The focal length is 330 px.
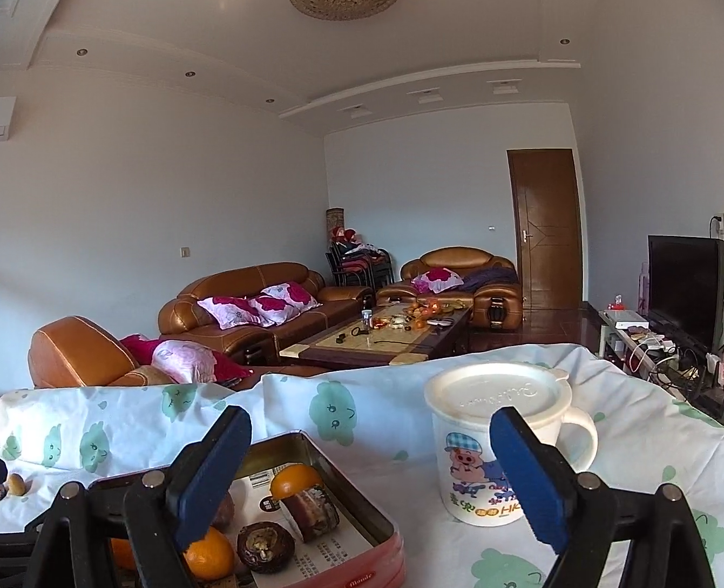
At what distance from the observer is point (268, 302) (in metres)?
2.795

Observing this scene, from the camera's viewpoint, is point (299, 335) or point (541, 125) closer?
point (299, 335)

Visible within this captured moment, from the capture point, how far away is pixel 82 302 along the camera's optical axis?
1786 mm

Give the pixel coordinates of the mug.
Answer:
[490,462]

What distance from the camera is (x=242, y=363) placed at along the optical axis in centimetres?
202.4

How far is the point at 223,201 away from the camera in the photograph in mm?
3093

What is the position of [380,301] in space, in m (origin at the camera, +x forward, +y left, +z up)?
(3.637, -0.207, -0.077)

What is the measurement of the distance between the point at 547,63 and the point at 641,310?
2708mm

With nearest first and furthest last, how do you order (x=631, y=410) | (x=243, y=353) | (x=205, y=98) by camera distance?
(x=631, y=410) → (x=243, y=353) → (x=205, y=98)

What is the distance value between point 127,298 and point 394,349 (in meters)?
2.102

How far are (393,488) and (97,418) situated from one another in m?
0.332

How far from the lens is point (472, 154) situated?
12.874ft

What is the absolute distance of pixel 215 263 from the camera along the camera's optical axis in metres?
2.991

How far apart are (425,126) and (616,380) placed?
15.052ft

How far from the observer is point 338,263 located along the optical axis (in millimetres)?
4307

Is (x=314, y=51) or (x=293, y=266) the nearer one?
(x=314, y=51)

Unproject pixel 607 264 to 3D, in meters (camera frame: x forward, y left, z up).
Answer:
(2.806, -2.583, 0.368)

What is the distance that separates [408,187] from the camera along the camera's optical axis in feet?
14.150
